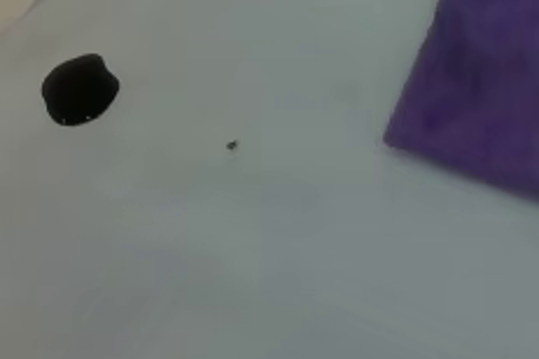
How wide is the stain at 78,92, for grasping purposes?
approx. 0.029 m
